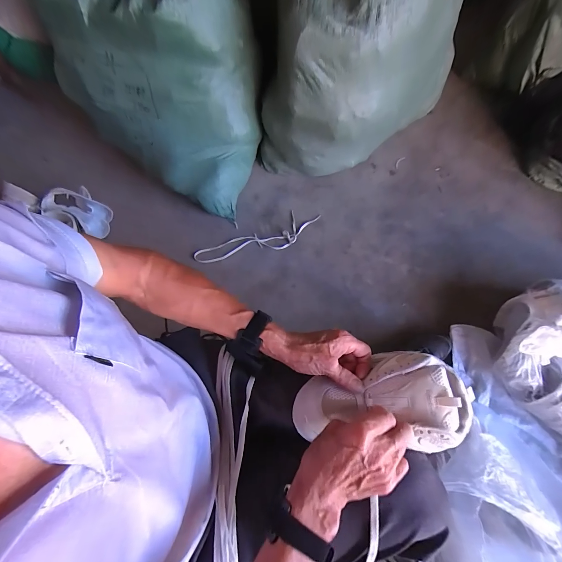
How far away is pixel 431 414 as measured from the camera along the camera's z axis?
1.113ft

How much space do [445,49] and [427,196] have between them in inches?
17.04

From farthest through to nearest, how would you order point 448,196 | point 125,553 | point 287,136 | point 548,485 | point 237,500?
point 448,196 > point 287,136 > point 548,485 > point 237,500 > point 125,553

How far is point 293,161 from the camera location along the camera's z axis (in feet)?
3.398

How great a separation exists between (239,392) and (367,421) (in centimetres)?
18.9

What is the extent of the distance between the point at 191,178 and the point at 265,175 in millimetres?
293

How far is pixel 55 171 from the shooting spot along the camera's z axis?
1410mm

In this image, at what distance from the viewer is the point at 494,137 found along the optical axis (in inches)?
44.49

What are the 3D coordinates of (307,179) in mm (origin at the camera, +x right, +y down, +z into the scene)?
(104, -394, 1092)

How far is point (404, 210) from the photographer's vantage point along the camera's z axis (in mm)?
1035

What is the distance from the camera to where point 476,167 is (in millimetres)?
1072

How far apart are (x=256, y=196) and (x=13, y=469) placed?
3.503 feet

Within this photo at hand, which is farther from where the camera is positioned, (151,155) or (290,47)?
(151,155)

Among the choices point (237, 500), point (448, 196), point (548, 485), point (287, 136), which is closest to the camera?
point (237, 500)

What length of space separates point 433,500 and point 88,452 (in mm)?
364

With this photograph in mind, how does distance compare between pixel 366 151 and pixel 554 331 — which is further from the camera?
pixel 366 151

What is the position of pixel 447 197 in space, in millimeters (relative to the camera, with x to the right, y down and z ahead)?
(616, -307, 1043)

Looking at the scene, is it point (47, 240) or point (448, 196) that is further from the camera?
point (448, 196)

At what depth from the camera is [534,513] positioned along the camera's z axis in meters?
0.551

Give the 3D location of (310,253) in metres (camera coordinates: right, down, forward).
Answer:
(0.104, -0.097, 0.985)

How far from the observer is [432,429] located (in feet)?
1.096

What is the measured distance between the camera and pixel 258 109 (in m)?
1.013

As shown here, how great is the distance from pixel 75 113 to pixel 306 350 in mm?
1513
